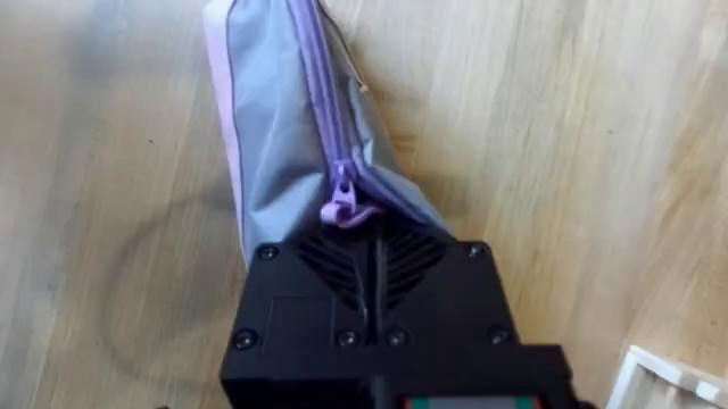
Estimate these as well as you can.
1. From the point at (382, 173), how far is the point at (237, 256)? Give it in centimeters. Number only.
12.7
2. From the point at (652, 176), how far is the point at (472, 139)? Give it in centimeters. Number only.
13.7
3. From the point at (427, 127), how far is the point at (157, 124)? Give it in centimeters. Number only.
16.4
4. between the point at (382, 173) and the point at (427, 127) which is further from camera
point at (427, 127)
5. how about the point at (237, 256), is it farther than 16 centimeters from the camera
Yes.
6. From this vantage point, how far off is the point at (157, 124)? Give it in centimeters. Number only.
24.5
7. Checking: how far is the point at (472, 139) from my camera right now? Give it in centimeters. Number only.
27.5
